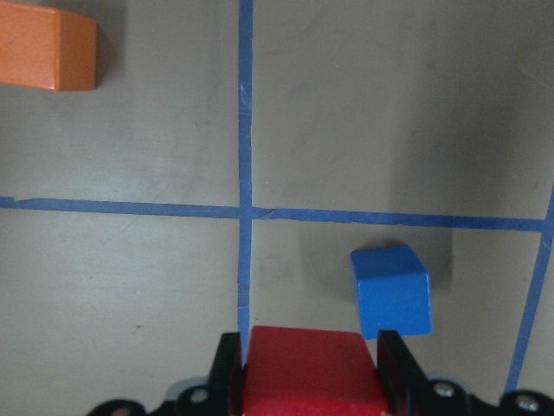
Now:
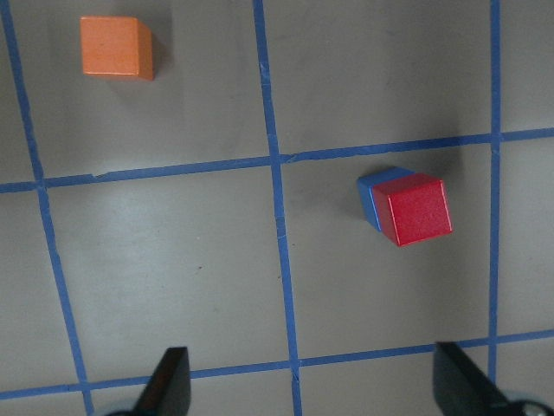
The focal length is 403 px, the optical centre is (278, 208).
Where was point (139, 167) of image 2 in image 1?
[71, 198]
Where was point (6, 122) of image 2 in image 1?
out of view
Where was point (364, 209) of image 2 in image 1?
[354, 293]
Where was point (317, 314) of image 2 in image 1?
hidden
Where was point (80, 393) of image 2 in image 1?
out of view
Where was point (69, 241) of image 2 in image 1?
out of view
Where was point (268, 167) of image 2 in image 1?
[236, 221]
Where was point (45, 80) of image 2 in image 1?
out of view
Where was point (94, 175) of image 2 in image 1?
[16, 199]
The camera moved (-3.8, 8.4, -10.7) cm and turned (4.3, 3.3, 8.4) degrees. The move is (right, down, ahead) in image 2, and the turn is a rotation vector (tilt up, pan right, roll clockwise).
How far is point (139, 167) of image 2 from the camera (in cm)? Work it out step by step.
In image 1: (71, 198)
Lens distortion: small
Without the rotation = (71, 198) rotated by (-4.3, -3.3, -8.4) degrees = (43, 262)
Parallax in x = 43 - 139 = -96 px
Pixels from centre = 43 - 278 = -235 px
Depth = (focal length · move right - pixels from centre · move ahead) / parallax = (403 · (-3.8) - (-235) · (-10.7)) / (-96) = (-1531.4 - 2514.5) / (-96) = -4045.9 / (-96) = 42.1 cm
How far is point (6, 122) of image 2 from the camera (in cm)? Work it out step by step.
In image 1: out of view, so can't triangulate
Depth by eye ≈ 40.4 cm
